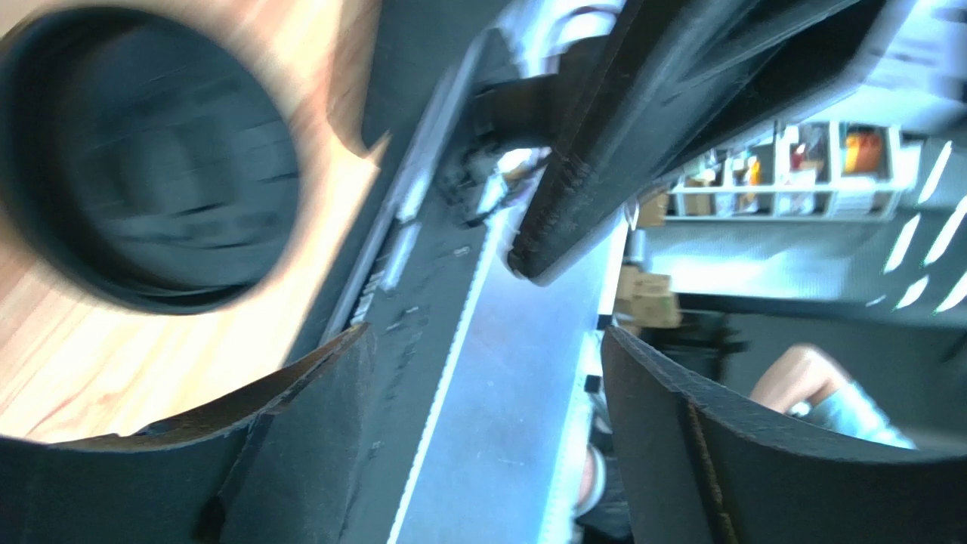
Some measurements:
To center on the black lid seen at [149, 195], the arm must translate left.
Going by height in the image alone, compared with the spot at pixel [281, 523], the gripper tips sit higher.
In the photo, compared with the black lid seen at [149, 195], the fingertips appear lower.
